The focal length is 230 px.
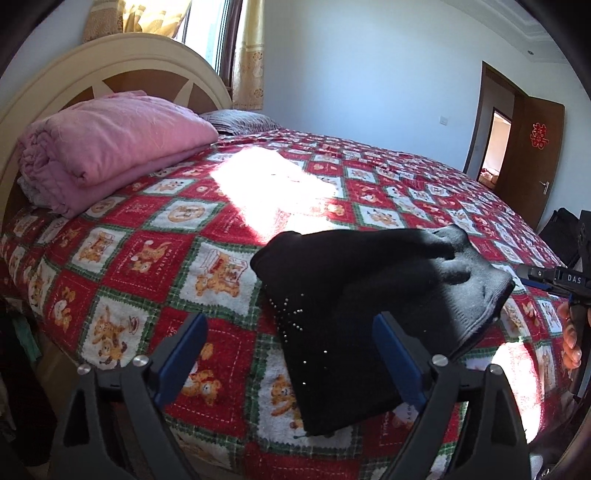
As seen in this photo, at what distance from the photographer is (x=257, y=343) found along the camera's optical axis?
0.565ft

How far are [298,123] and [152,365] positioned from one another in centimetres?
246.2

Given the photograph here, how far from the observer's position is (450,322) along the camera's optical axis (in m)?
0.154

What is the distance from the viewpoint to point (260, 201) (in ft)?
1.131

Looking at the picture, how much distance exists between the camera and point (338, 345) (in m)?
0.144

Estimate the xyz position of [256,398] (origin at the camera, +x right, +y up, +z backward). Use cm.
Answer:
(-2.4, -10.9, -14.2)

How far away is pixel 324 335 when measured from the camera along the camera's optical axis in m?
0.148

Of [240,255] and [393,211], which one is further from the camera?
[393,211]

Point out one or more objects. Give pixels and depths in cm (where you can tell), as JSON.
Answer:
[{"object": "red patchwork bedspread", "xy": [155, 251], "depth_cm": 22.9}, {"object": "headboard", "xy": [110, 62]}, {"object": "folded black pants", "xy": [373, 295], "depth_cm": 17.0}, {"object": "open door", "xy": [532, 147]}, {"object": "pink blanket", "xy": [107, 147], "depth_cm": 27.4}]

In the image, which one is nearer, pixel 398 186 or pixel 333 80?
pixel 398 186

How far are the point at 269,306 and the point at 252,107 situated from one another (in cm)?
181.9

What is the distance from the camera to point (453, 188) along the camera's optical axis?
2.334 feet

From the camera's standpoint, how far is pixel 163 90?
0.743 metres

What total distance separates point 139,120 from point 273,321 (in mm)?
490

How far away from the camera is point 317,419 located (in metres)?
0.117

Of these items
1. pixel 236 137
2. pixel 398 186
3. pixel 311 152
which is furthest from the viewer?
pixel 236 137

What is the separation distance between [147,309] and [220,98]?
1584 mm

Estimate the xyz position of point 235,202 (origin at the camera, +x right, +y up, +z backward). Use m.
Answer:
(-0.080, 0.075, -0.331)
